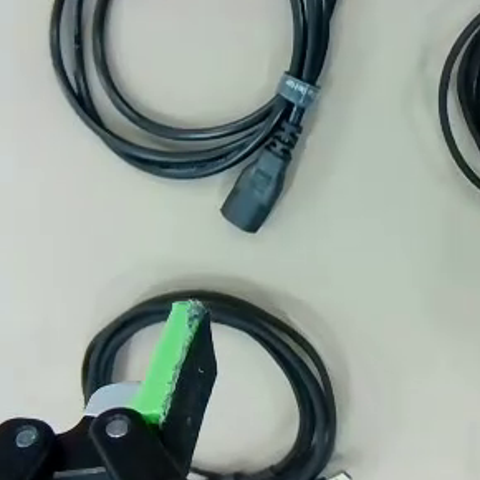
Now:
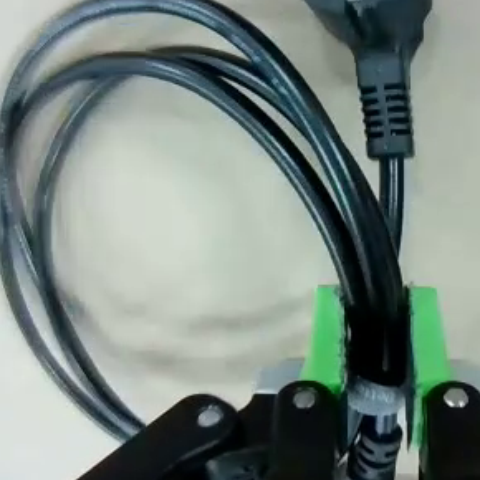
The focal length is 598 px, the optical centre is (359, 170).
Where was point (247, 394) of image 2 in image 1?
hidden
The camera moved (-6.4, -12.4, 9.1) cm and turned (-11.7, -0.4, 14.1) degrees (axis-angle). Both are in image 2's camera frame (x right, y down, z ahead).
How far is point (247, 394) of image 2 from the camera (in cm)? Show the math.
Match in image 1: hidden, so can't triangulate
Depth by eye: about 22.5 cm
